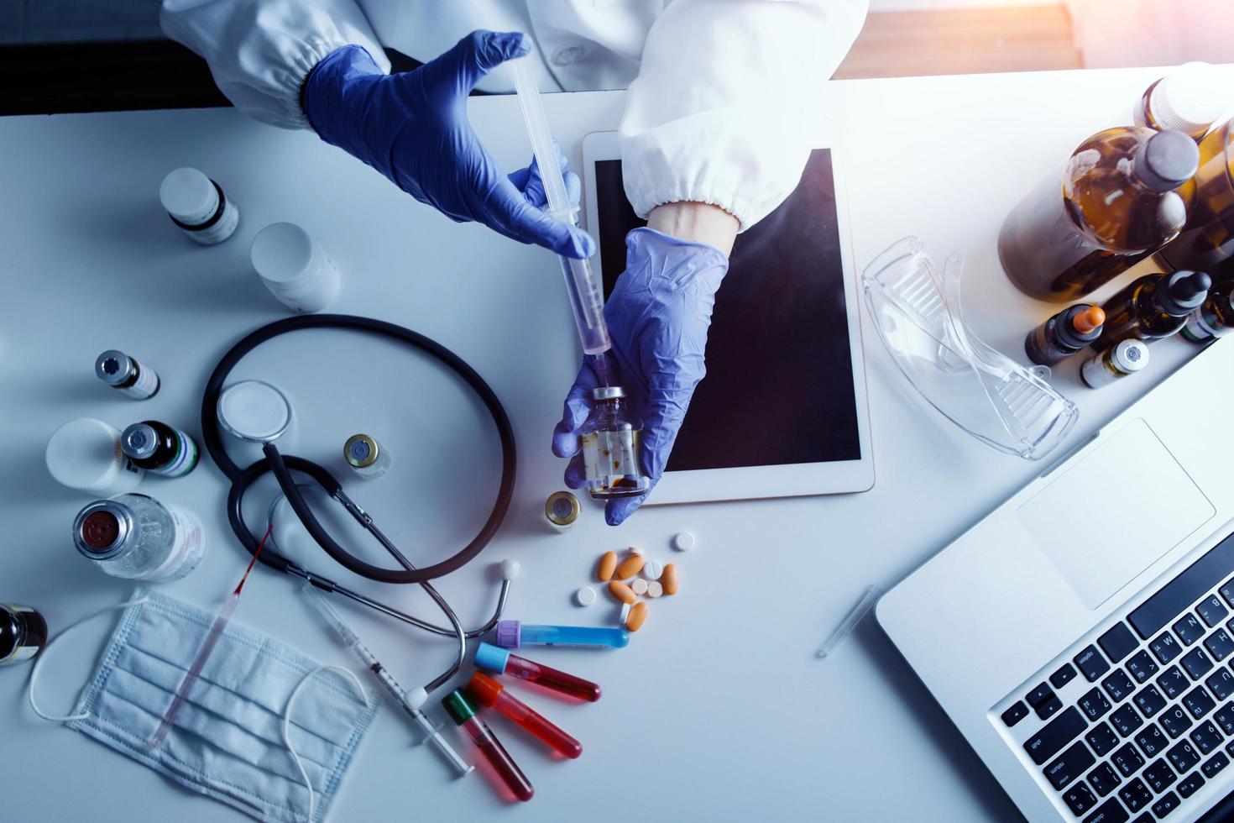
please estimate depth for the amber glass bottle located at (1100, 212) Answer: Somewhere near 52.5 cm.
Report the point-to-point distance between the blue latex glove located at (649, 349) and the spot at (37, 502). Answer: Around 40.3 cm.
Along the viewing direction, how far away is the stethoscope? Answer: Maybe 53.3 cm.
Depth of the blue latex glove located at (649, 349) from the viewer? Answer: Maybe 54.7 cm.
